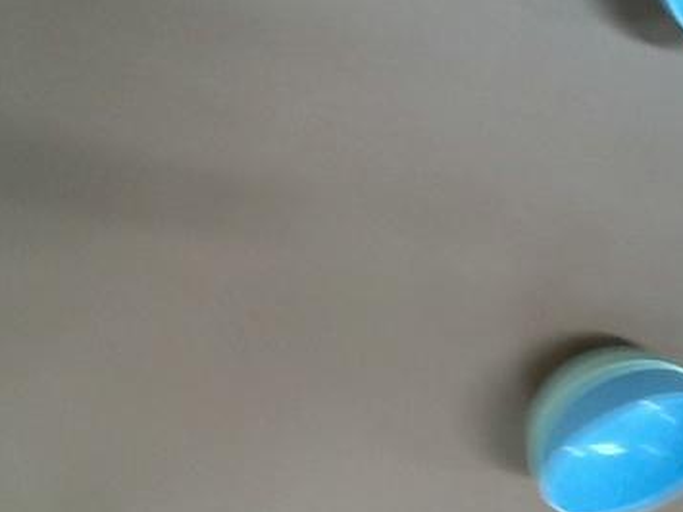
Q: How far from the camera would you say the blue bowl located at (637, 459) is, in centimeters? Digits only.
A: 53
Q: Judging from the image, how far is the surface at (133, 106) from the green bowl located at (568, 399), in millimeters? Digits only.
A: 329
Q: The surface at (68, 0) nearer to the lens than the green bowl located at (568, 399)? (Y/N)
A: Y
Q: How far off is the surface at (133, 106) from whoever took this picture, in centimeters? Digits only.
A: 44
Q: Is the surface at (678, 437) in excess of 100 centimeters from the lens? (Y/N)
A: N
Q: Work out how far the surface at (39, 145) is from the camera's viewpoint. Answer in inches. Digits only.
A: 17
